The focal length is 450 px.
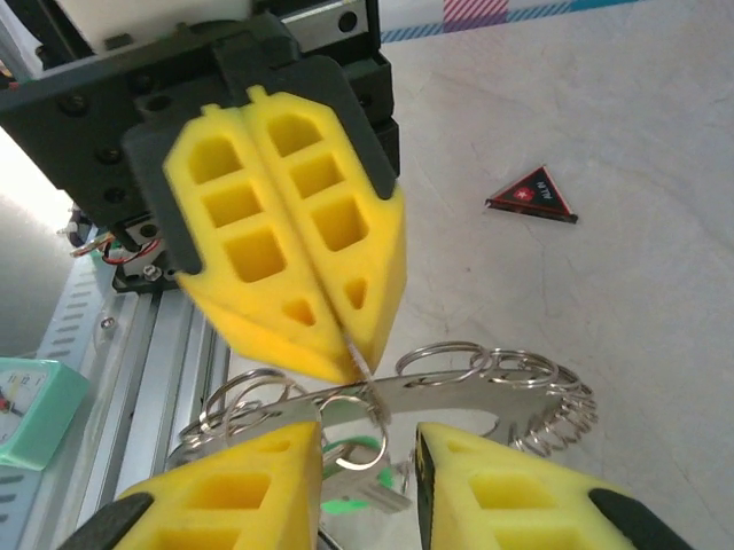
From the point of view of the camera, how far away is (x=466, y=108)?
45.6 centimetres

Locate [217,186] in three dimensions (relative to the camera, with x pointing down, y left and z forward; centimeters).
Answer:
(-1.9, 3.1, 9.5)

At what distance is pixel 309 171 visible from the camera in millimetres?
99

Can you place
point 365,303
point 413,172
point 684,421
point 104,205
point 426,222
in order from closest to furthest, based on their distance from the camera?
point 365,303 < point 104,205 < point 684,421 < point 426,222 < point 413,172

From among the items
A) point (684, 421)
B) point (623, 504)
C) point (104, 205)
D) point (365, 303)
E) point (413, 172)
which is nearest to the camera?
point (623, 504)

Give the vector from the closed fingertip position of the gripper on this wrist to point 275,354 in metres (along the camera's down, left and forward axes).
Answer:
(-0.019, 0.019, 0.000)

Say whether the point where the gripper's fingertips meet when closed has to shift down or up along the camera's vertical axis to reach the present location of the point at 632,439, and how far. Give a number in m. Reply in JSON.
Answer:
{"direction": "down", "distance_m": 0.055}

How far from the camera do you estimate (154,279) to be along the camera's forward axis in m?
0.349

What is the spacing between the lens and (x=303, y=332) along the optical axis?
8.8 cm

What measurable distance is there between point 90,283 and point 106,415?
12.6 centimetres

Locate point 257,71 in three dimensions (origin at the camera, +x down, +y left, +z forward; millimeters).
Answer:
(-49, 25, 107)

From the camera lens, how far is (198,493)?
0.219ft

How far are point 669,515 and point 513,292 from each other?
149 mm

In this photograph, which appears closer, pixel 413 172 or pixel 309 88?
pixel 309 88

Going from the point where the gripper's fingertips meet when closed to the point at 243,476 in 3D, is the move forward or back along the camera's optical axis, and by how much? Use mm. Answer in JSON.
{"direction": "back", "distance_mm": 21}

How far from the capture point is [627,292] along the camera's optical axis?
11.86 inches

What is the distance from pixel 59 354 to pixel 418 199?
0.302 meters

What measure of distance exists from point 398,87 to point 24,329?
16.53 inches

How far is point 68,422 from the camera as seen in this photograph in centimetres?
28.6

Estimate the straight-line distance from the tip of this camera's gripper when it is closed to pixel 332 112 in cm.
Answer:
7.4

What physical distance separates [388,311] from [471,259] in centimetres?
25.2

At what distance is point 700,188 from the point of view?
350 mm

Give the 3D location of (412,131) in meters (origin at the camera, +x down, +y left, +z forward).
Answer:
(-0.143, -0.050, 0.443)

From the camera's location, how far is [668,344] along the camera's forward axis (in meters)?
0.275

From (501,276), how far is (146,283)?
0.269m

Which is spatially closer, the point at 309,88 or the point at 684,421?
the point at 309,88
